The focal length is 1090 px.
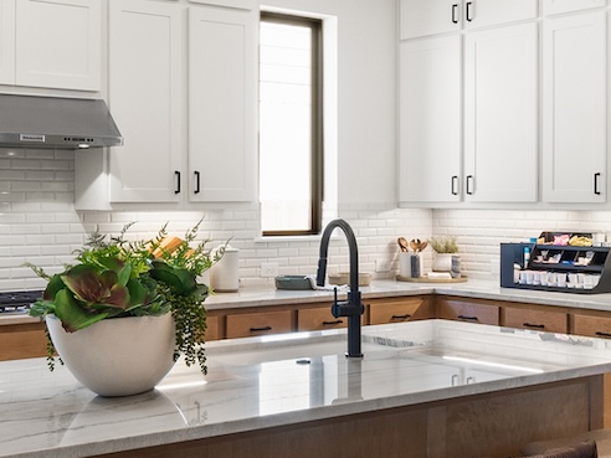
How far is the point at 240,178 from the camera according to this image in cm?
579

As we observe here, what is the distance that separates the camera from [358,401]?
260 cm

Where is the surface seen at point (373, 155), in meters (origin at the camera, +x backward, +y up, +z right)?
(-6.86, 0.45, 0.42)

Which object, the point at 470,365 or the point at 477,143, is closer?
the point at 470,365

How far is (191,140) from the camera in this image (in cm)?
561

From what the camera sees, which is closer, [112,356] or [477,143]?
[112,356]

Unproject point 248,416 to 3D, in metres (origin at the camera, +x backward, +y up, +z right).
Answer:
(-2.41, -0.42, -0.13)

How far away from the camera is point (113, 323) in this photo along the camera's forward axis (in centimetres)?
259

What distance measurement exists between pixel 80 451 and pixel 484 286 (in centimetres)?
459

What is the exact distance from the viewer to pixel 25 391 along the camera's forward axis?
9.00 ft

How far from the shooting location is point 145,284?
2622 mm

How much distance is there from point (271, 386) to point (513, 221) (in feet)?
13.5

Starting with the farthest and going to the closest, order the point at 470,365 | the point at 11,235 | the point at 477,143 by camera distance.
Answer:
the point at 477,143
the point at 11,235
the point at 470,365

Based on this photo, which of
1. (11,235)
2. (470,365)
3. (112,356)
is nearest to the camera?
(112,356)

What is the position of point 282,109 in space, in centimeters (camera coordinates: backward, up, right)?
(-665, 72, -14)

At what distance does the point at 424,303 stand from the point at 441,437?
3060 millimetres

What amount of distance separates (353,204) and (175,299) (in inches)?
161

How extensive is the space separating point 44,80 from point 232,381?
2.62m

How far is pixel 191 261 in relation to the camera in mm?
2813

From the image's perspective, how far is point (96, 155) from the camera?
17.6 feet

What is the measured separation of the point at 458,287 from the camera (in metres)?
6.30

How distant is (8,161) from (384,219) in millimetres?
2549

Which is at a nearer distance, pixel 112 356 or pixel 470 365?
pixel 112 356
